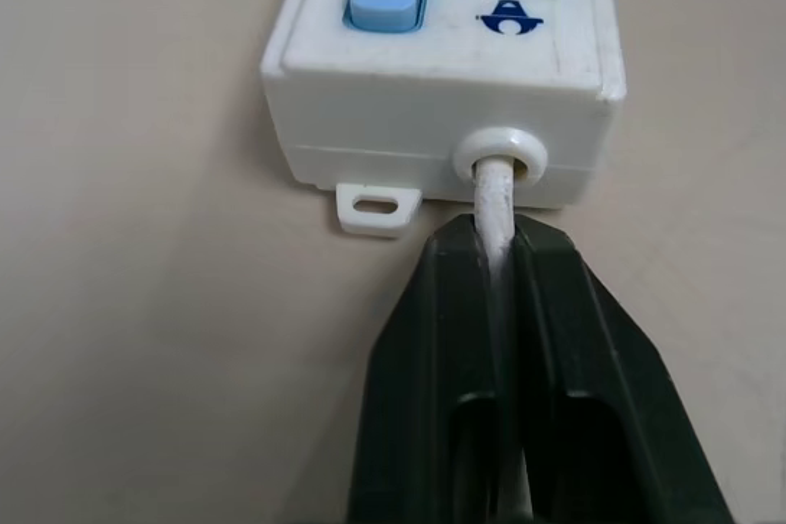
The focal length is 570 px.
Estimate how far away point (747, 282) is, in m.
0.106
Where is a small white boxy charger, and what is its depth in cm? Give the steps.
Position in the image: (444, 36)
Edge pixels: (266, 54), (613, 3)
Apparent size = √((613 - 266)² + (54 - 3)²) = 351 px
Actual size ≈ 6.1 cm
Depth = focal length × actual size / apparent size = 570 × 6.1 / 351 = 9.9 cm
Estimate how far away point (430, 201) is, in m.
0.115
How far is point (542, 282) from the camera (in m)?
0.074
